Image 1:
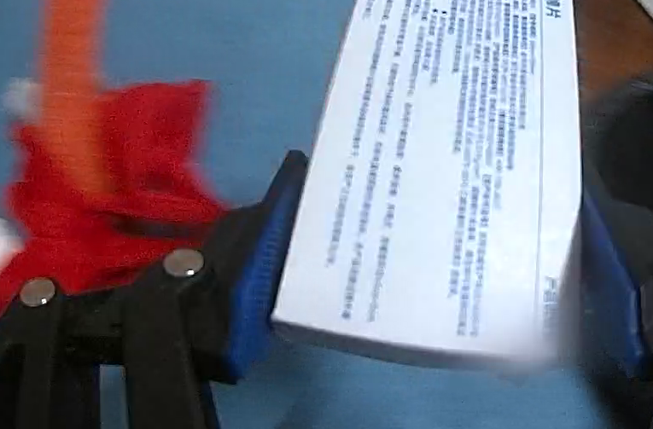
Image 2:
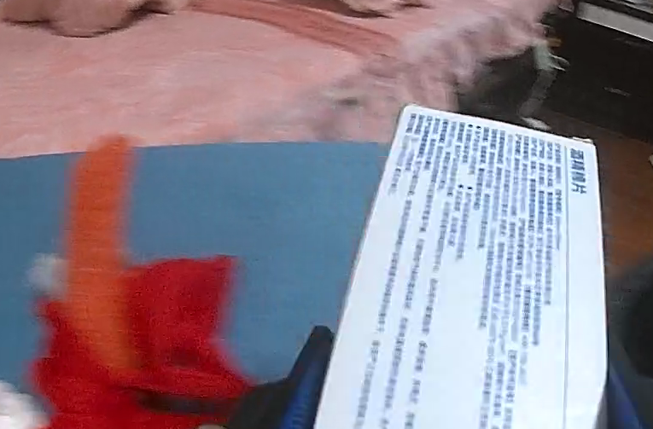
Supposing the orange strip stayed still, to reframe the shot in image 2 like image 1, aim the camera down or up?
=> down
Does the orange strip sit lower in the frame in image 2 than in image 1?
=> yes
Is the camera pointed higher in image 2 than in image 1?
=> yes
